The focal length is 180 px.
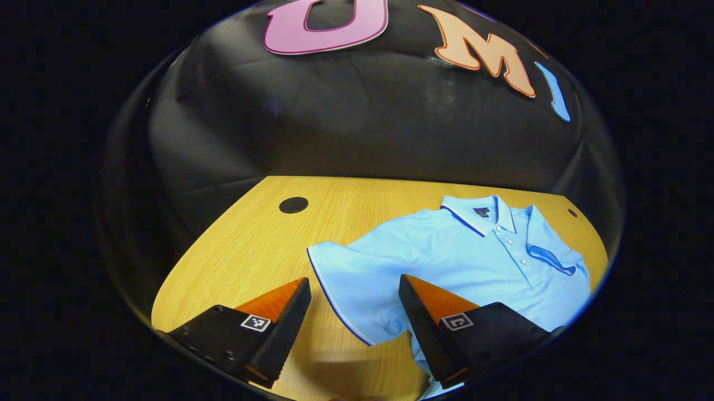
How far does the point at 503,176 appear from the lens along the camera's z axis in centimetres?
35.8

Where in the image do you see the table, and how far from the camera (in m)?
(251, 245), 0.204 m

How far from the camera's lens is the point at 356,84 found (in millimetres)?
260

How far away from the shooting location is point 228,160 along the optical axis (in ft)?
1.09

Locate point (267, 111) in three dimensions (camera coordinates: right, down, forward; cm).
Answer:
(-18.5, -22.2, 28.8)

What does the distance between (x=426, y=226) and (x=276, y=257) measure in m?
0.20

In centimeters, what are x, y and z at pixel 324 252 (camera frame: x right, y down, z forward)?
(-3.4, 5.6, 17.9)

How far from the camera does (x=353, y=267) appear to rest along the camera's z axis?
170 mm

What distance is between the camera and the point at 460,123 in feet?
0.96

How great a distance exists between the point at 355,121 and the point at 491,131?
0.31 meters

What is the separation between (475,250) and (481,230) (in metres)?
0.06

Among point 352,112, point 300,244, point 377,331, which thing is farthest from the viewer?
point 352,112

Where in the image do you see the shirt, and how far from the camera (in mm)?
(474,262), 176 mm

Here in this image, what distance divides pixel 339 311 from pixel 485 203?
34.8 centimetres

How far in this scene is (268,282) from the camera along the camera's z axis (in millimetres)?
155

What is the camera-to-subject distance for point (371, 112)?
0.30 m

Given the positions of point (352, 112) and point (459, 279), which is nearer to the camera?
point (459, 279)

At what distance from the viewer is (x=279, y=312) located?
0.267 ft

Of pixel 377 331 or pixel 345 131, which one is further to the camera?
pixel 345 131
